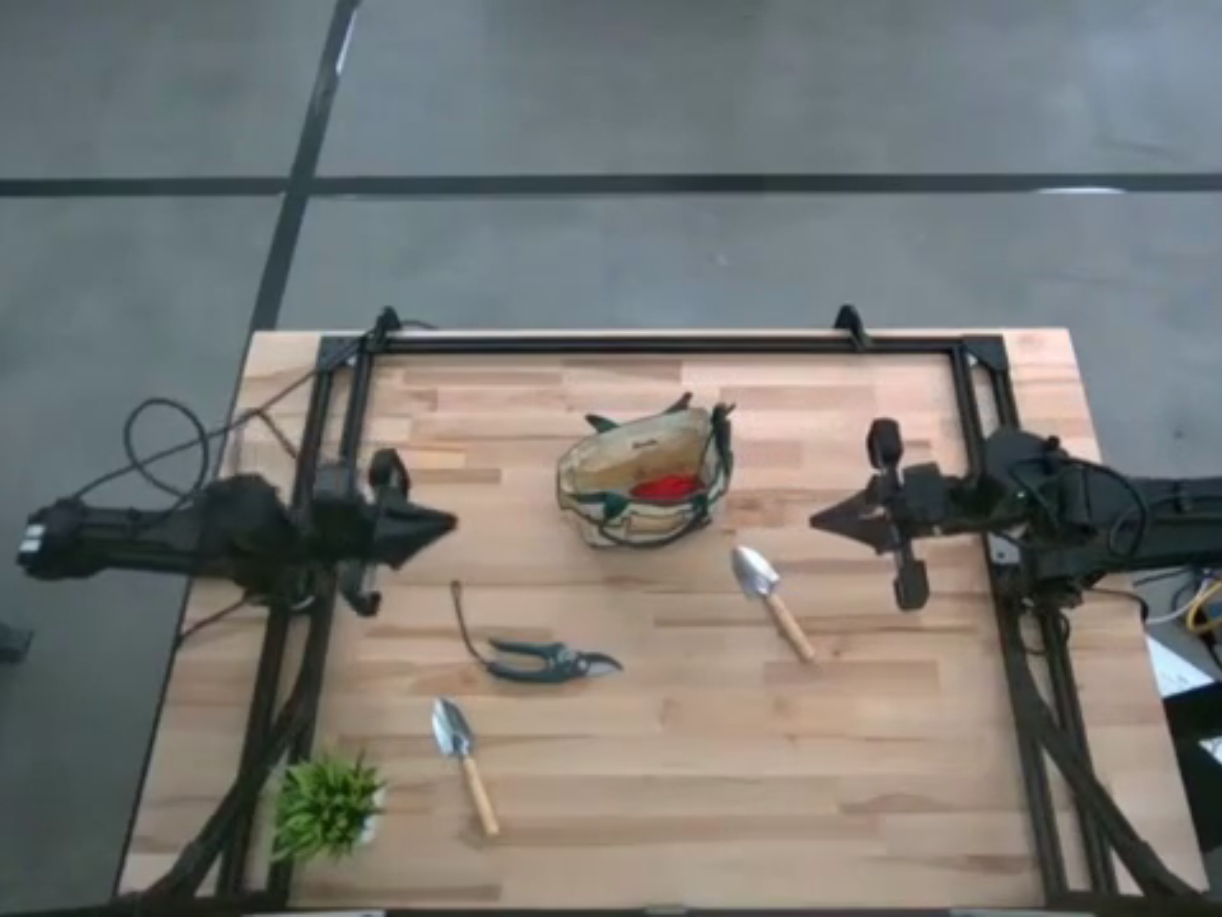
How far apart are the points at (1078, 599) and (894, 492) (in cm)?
30.7
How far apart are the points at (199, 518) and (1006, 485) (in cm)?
79.2
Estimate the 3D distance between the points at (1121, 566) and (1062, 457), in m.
0.246
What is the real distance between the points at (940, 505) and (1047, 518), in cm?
10.7
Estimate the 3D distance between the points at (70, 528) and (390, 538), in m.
0.342
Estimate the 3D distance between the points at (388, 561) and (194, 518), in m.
0.212
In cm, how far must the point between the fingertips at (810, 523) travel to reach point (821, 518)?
1.2
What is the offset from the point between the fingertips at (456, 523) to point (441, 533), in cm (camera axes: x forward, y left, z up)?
-0.5, 1.4, -1.0
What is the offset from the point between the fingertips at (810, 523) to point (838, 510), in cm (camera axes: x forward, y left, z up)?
-1.0, -2.6, 1.4
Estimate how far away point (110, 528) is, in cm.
83.8
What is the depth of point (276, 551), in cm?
82.2
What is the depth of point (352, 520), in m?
0.817
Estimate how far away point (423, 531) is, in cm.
82.4
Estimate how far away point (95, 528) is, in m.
0.837
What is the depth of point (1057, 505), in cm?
75.8
